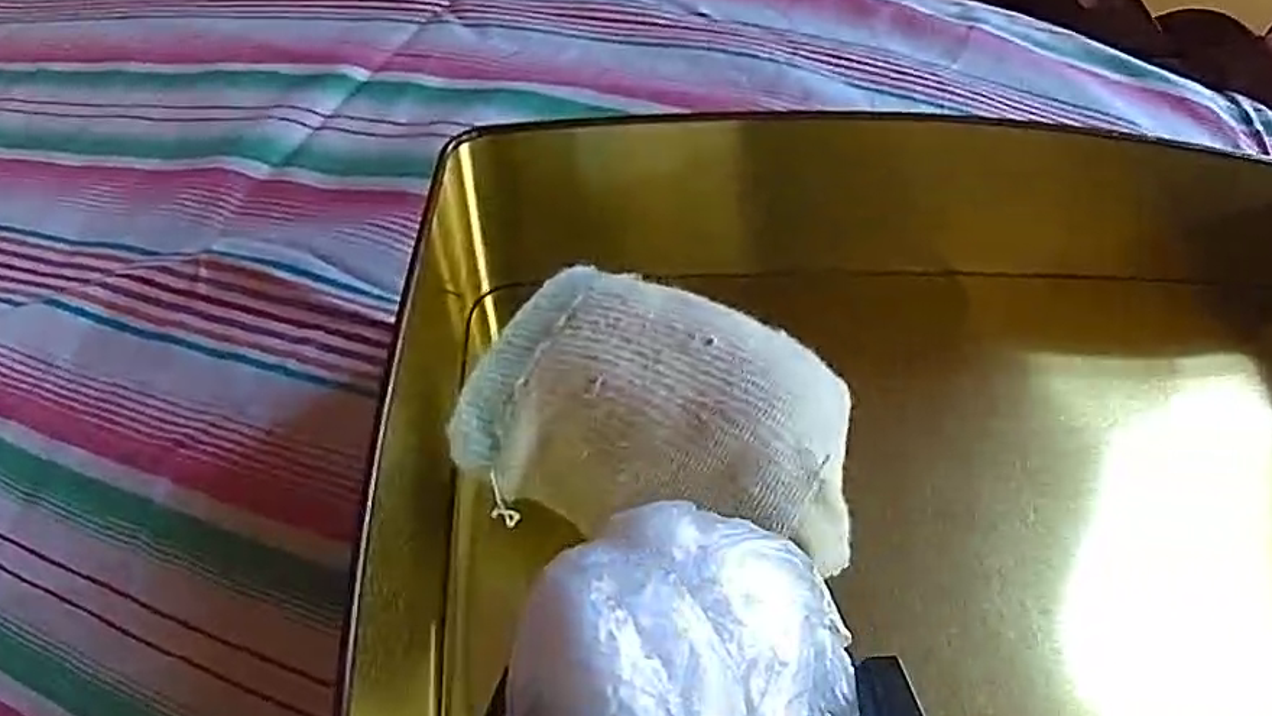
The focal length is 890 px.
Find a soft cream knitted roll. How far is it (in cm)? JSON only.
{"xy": [620, 388], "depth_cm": 16.0}
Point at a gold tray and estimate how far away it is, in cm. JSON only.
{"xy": [1223, 538], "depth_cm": 19.5}
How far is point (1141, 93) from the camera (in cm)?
32.2
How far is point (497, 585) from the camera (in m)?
0.177
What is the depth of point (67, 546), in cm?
17.6
